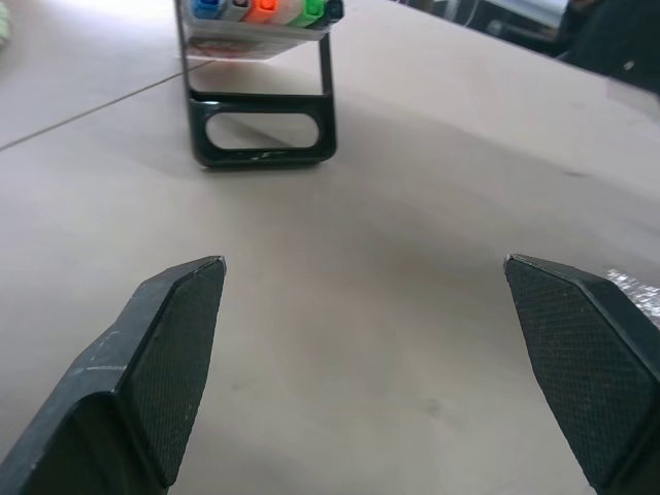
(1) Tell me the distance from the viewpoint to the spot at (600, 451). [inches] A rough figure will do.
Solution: about 3 inches
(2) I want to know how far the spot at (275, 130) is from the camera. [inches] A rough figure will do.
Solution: about 9 inches
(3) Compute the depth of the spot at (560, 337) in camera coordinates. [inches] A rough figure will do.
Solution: about 3 inches
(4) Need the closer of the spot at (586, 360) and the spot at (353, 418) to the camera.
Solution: the spot at (586, 360)
